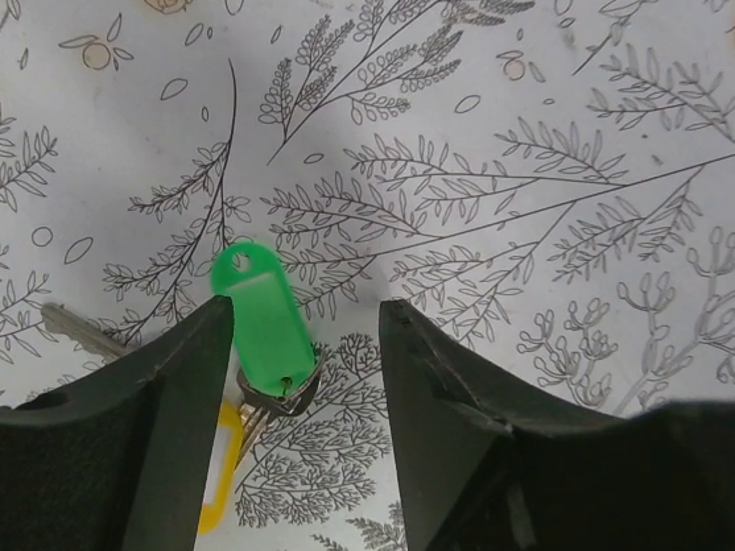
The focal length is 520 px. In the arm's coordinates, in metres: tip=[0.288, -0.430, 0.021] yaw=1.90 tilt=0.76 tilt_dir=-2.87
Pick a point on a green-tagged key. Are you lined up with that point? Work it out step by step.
Green-tagged key: at (269, 331)
Where the gripper would land if lowered straight down: (302, 306)
Gap right in the picture ~ -0.010 m
Gap up in the picture ~ -0.007 m
Picture right, in the arm's axes = (cos(yaw), sin(yaw)) = (cos(1.90), sin(1.90)) = (-0.323, 0.946)
Picture up, in the arm's axes = (-sin(yaw), cos(yaw)) = (-0.946, -0.323)
Move = gap right * picture right + gap up * picture up = -0.010 * (-0.323, 0.946) + (-0.007) * (-0.946, -0.323) = (0.010, -0.007) m
Target = tip + move = (0.288, -0.430) + (0.010, -0.007) = (0.298, -0.437) m
Length of the move = sqrt(0.010**2 + (-0.007)**2) = 0.012 m
Lined up (within 0.02 m)? 0.012 < 0.02, so yes
